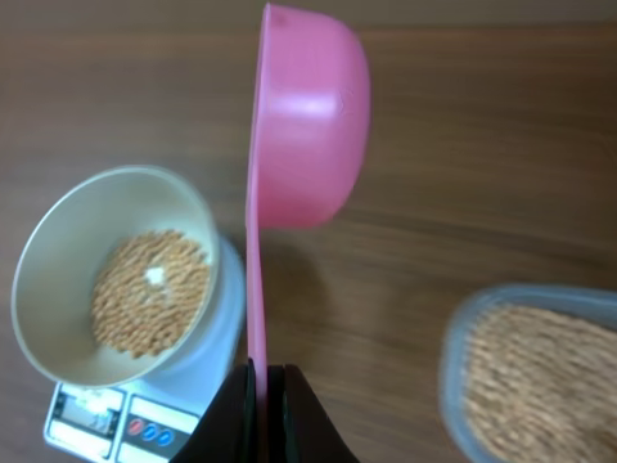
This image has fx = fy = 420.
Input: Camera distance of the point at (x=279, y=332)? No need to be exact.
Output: About 36 cm from the camera.
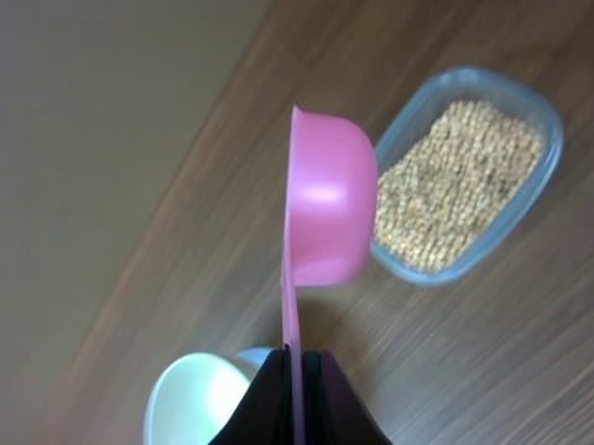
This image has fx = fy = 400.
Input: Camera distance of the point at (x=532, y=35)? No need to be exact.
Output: About 34 cm from the camera.
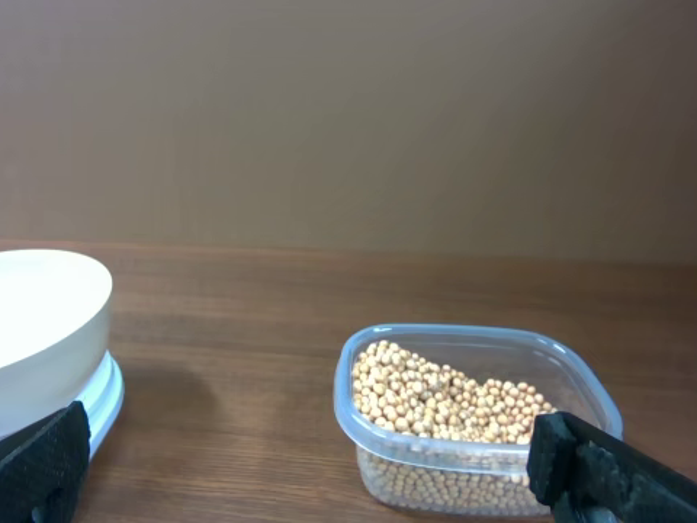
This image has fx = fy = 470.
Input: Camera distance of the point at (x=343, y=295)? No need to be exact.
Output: About 53 cm from the camera.
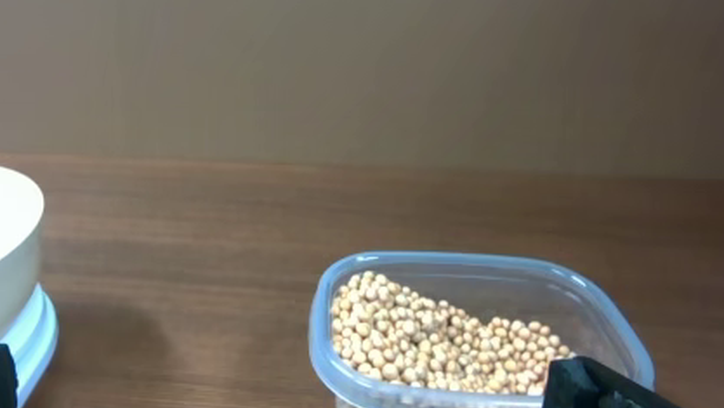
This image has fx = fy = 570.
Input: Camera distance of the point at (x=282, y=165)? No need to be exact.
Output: About 63 cm from the camera.
